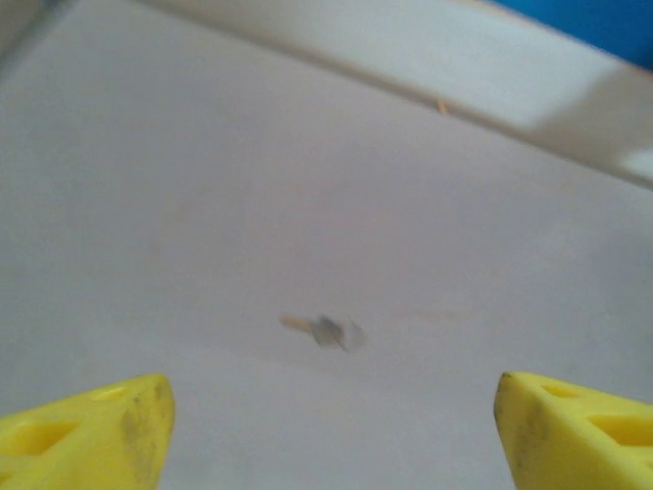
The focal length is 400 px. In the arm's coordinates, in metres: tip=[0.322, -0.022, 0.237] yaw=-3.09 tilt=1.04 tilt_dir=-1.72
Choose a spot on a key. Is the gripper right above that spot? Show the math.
Key: at (324, 329)
Going straight down, the gripper lands at: (232, 460)
Error right in the picture: about 0.064 m
Error up in the picture: about 0.100 m
Picture right, in the arm's axes = (cos(yaw), sin(yaw)) = (cos(-3.09), sin(-3.09)) = (-0.999, -0.052)
Picture up, in the arm's axes = (-sin(yaw), cos(yaw)) = (0.052, -0.999)
Move = error right * picture right + error up * picture up = 0.064 * (-0.999, -0.052) + 0.100 * (0.052, -0.999) = (-0.059, -0.103) m
New position = tip + move = (0.322, -0.022) + (-0.059, -0.103) = (0.263, -0.125) m
Length of the move = sqrt((-0.059)^2 + (-0.103)^2) = 0.119 m
Lined up (within 0.02 m)? 0.119 >= 0.02, so no
